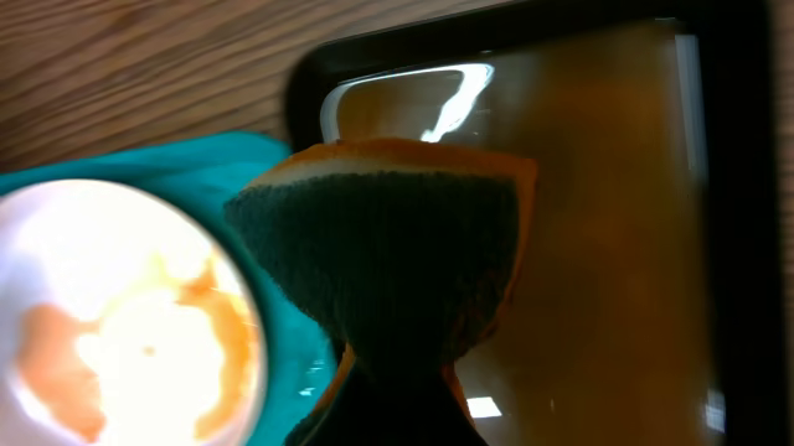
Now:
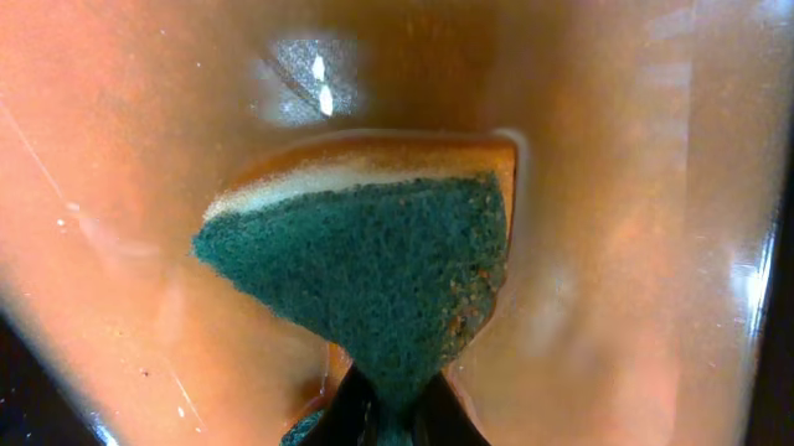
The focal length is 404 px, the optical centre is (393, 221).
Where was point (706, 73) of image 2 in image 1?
[673, 221]
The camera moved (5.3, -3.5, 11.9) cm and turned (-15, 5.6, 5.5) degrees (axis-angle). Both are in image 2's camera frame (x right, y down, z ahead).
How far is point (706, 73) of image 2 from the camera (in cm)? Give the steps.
Match in image 1: (673, 221)
Lens distortion: small
With the camera's turn undone = (673, 221) rotated by (15, -5.6, -5.5) degrees = (622, 91)
Shift in x = 622 - 706 = -84 px
Pixels from centre = 622 - 393 = 229 px
Depth = (focal length * move right - pixels from centre * move ahead) / shift = (404 * 5.3 - 229 * 11.9) / (-84) = (2141.2 - 2725.1) / (-84) = -583.9 / (-84) = 7.0 cm
